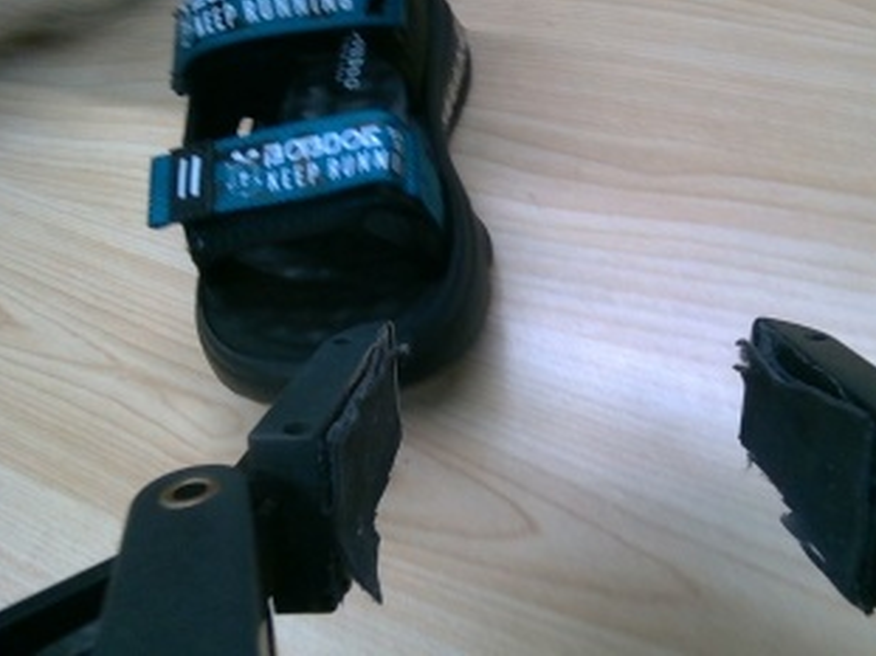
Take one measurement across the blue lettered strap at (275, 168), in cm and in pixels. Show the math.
Actual size ≈ 7.0 cm
Edges: (153, 168), (432, 168)
Apparent size = 432 - 153 = 279 px
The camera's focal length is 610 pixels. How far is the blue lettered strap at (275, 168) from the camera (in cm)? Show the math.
Depth = focal length * actual size / apparent size = 610 * 7.0 / 279 = 15.3 cm
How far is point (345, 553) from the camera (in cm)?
7.1
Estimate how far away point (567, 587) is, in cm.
14.3
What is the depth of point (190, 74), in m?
0.16
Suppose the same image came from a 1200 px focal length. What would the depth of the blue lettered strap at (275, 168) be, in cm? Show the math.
Depth = focal length * actual size / apparent size = 1200 * 7.0 / 279 = 30.1 cm
